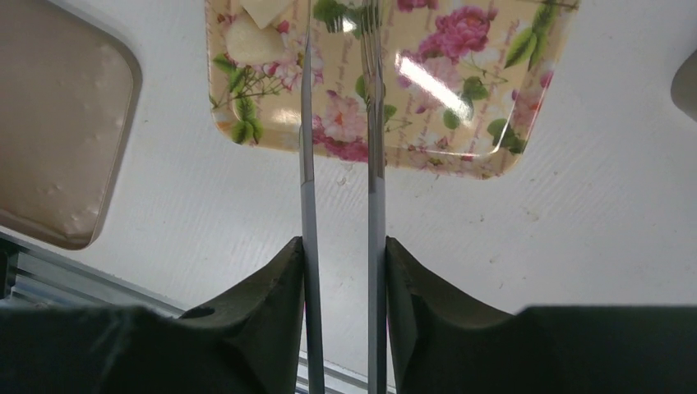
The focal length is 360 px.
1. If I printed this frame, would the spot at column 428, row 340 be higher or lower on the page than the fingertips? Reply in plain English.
In the frame, the spot at column 428, row 340 appears lower than the fingertips.
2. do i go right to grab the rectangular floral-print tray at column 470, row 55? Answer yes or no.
yes
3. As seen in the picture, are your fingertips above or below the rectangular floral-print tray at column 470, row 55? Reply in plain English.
In the picture, the fingertips are below the rectangular floral-print tray at column 470, row 55.
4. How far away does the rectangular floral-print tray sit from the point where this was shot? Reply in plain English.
From the viewpoint of this photo, the rectangular floral-print tray is 22.5 cm away.
